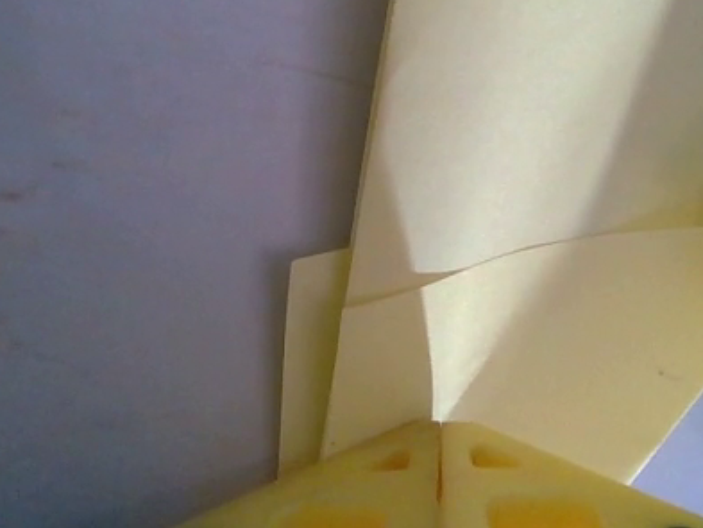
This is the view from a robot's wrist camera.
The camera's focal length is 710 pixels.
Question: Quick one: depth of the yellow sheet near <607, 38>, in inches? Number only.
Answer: 3.8

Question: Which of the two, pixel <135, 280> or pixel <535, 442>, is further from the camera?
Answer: pixel <535, 442>

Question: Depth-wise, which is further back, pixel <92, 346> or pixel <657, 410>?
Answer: pixel <657, 410>

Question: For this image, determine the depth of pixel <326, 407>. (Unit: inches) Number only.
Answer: 3.3

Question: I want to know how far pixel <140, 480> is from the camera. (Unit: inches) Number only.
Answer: 2.9

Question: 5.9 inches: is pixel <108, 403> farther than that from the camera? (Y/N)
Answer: N.

